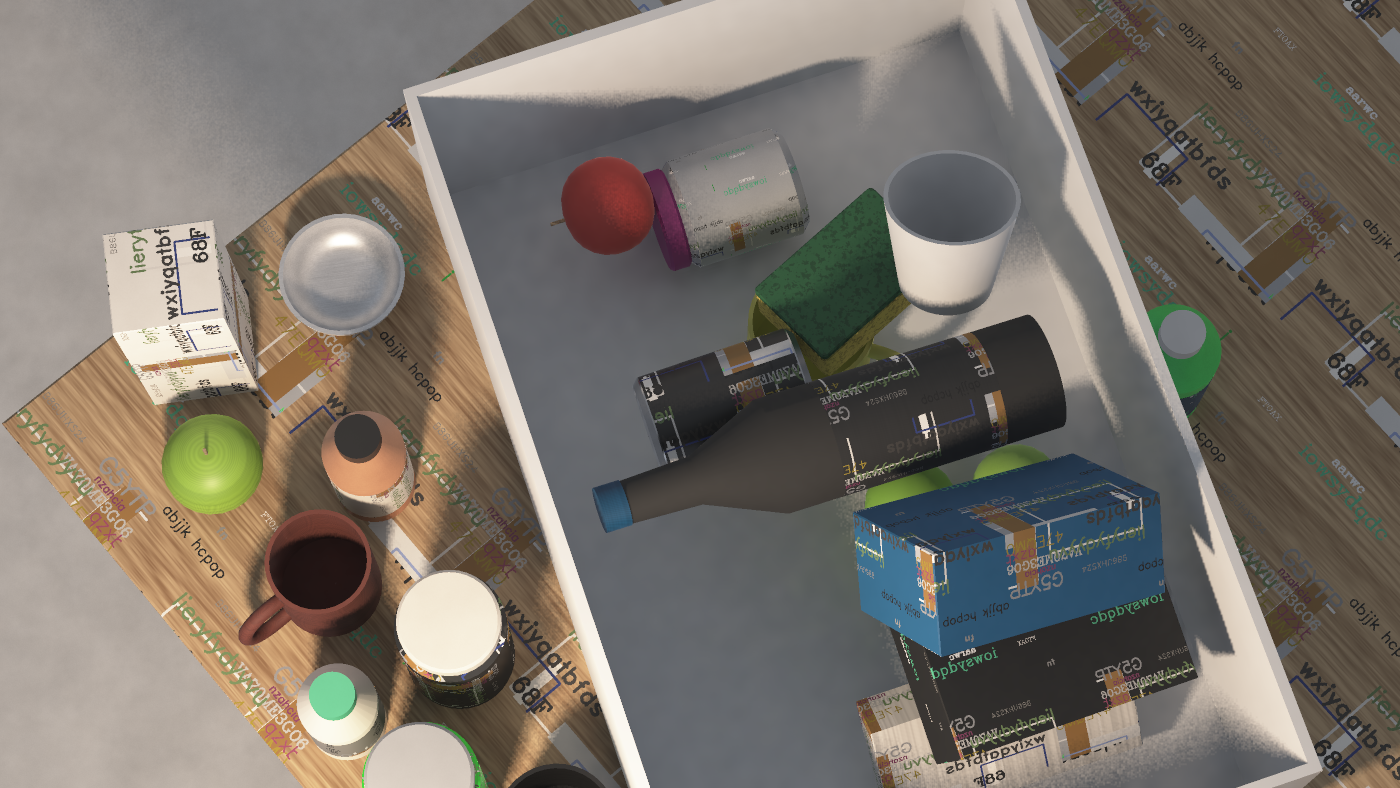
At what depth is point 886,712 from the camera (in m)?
2.35

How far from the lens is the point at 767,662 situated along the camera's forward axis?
243.6cm

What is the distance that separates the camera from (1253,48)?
2548mm

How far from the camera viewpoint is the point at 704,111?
2531 mm

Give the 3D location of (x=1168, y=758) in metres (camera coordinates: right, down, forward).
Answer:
(0.315, 0.245, 2.420)

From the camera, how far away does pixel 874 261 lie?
2.37 m

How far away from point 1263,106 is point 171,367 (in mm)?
785

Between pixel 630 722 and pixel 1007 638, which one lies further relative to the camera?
pixel 630 722

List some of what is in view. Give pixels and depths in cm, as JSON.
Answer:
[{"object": "box", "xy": [1009, 553], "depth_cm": 218.2}, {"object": "mug", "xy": [316, 578], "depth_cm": 245.0}]

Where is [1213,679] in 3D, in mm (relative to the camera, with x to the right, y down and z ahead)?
(343, 191, 2405)

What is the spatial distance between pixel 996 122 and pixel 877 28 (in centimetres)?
11.2

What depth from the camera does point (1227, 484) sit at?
2.47 m

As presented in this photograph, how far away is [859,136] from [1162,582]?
1.479 feet

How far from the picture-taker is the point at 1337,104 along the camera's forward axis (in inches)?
99.92

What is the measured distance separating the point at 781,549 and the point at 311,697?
346 mm

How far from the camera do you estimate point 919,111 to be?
8.312ft
